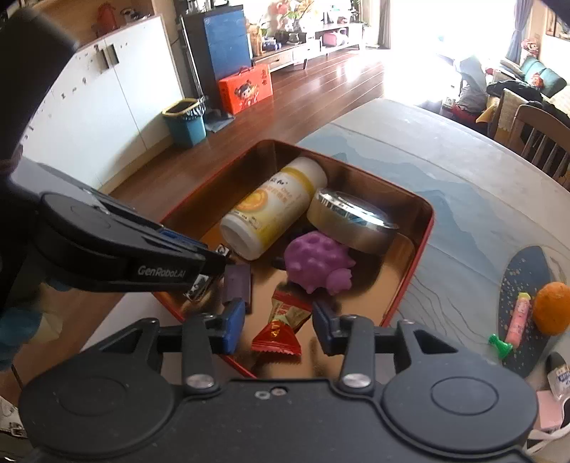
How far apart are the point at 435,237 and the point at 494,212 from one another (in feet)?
0.38

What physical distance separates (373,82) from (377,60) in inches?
41.35

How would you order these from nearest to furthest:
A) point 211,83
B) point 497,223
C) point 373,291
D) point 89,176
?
point 373,291
point 497,223
point 89,176
point 211,83

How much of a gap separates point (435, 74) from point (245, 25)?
7.532 ft

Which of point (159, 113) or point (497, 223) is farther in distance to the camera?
point (159, 113)

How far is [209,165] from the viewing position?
1547 mm

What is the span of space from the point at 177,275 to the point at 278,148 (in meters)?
0.19

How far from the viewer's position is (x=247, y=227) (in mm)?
205

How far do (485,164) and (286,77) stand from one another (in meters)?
2.65

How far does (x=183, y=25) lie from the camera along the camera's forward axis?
1.33 metres

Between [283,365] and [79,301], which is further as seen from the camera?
[79,301]

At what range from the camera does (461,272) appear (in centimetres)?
21.7

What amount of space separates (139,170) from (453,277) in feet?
6.15

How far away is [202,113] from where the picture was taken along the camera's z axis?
160.0 centimetres

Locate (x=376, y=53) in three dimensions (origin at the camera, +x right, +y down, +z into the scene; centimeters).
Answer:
(144.2, -284.9, 304.5)

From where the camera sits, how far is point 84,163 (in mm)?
1265

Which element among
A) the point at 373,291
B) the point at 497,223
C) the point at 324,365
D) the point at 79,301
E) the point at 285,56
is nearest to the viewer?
the point at 324,365

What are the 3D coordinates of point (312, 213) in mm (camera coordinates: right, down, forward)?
(25, -24, 205)

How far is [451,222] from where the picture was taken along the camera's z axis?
9.96 inches

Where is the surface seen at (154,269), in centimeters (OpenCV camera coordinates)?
(-5.2, 1.0, 10.0)

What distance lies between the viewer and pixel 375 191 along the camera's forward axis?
0.730 feet

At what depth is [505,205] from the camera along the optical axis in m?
0.26

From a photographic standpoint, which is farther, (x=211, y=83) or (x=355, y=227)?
(x=211, y=83)
